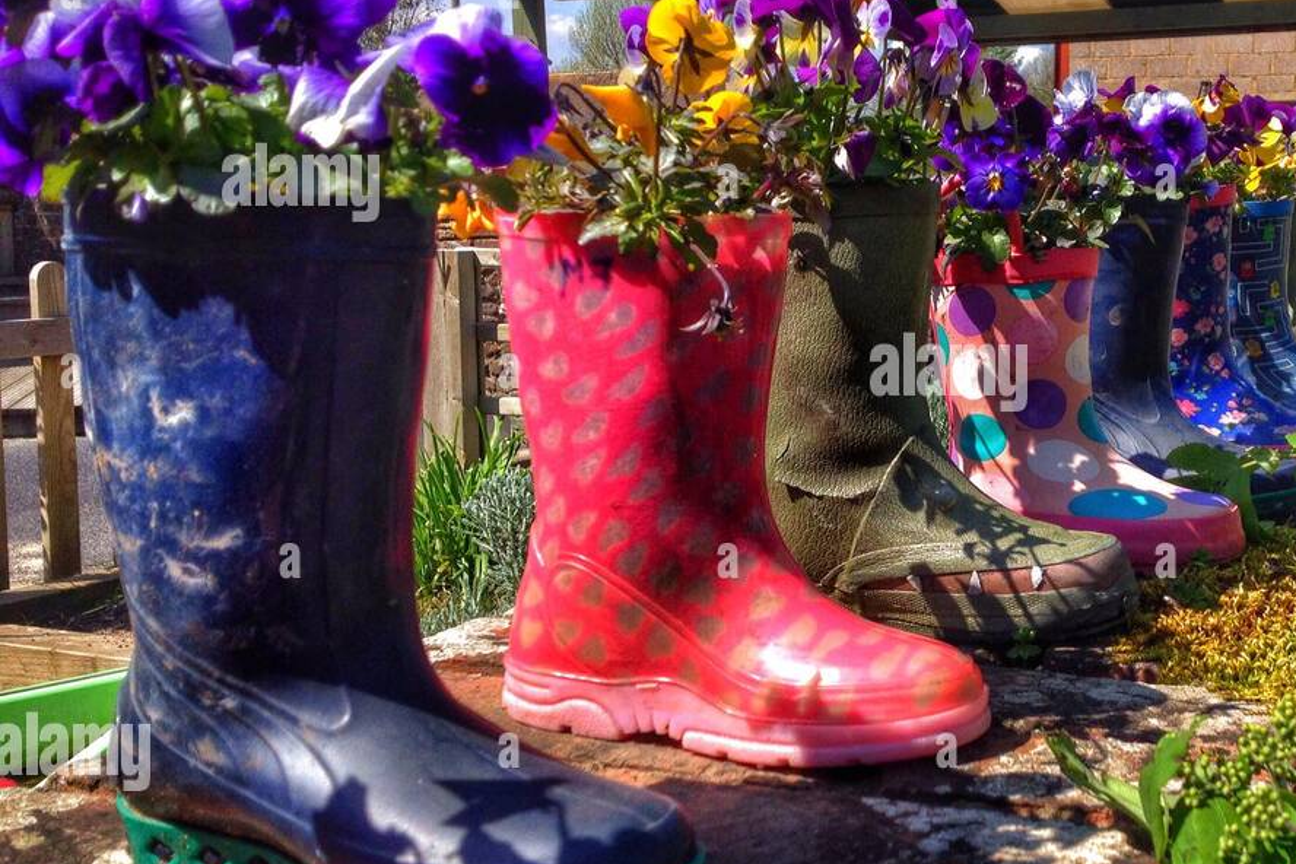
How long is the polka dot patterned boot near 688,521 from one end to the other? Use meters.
0.233 meters
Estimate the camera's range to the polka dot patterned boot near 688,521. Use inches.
33.6 inches
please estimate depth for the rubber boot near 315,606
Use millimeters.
730 millimeters
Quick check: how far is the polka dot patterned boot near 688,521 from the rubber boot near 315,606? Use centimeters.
16.7 centimeters
